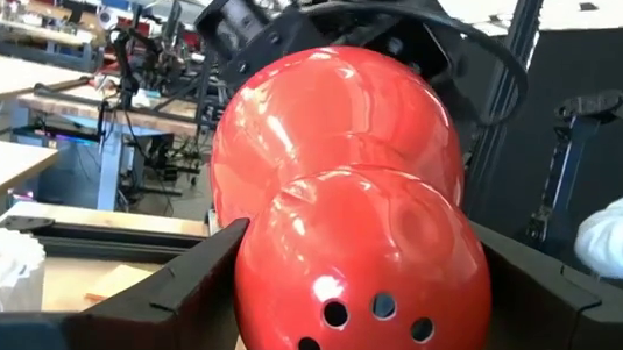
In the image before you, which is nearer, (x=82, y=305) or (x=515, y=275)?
(x=515, y=275)

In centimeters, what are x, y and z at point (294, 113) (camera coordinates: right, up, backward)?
(-0.5, 1.8, -10.8)

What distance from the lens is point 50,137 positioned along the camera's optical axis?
1.866 m

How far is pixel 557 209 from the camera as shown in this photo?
0.743 m

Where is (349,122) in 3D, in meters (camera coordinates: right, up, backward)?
(0.011, 0.015, -0.106)

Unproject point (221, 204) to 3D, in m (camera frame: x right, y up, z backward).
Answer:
(-0.028, -0.009, -0.119)

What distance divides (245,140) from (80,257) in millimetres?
552

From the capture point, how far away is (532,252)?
0.261 feet

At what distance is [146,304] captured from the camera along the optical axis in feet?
0.199

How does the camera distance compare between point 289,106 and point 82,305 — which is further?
point 82,305

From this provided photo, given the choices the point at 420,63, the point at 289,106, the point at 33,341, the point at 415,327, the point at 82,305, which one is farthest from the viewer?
the point at 82,305

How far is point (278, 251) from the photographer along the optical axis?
7.3cm

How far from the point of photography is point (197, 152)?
309.3 centimetres

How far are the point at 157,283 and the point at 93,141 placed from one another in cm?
203.2

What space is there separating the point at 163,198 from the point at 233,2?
8.455ft

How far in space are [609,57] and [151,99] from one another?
247.3 cm

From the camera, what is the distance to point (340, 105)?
107mm

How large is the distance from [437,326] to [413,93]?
0.068 m

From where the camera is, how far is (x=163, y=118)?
1775 mm

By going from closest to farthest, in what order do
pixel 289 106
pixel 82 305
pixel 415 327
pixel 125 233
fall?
pixel 415 327, pixel 289 106, pixel 82 305, pixel 125 233

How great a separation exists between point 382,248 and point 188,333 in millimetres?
36

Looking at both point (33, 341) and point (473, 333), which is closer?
point (33, 341)

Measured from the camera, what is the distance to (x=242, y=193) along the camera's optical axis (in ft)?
0.370
